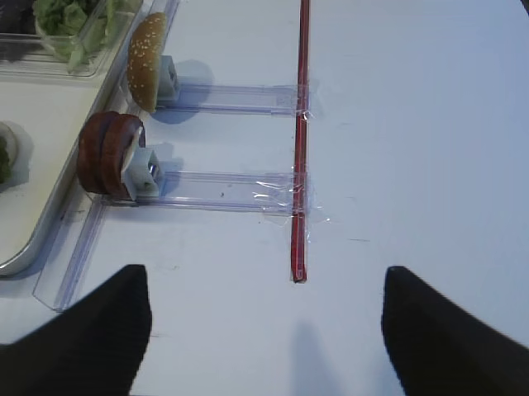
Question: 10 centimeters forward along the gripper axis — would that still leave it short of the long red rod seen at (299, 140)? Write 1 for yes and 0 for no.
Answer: 1

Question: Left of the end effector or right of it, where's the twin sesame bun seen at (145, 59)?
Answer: left

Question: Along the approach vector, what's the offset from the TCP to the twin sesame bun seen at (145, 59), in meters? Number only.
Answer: 0.247

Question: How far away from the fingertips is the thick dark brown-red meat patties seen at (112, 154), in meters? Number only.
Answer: 0.215

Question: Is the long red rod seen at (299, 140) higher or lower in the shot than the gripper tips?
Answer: higher

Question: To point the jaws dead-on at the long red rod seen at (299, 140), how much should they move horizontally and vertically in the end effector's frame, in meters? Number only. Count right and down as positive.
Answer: (0.033, 0.026)

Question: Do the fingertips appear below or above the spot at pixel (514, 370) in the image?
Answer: above

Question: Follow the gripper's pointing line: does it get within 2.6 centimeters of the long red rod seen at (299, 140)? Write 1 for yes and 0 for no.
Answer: 0

